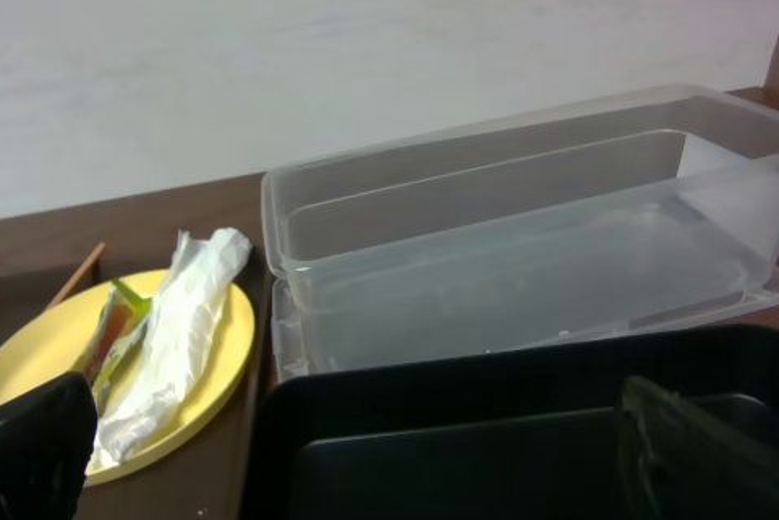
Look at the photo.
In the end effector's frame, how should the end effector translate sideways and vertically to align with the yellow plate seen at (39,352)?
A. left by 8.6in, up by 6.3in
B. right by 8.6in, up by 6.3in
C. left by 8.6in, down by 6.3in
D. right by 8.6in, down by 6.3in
C. left by 8.6in, down by 6.3in
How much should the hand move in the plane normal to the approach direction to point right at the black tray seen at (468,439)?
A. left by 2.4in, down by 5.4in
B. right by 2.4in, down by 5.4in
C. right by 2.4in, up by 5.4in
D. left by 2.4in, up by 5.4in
B. right by 2.4in, down by 5.4in
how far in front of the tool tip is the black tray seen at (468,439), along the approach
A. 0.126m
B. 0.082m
A. 0.126m
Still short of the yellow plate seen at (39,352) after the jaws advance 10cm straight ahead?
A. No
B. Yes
B. Yes
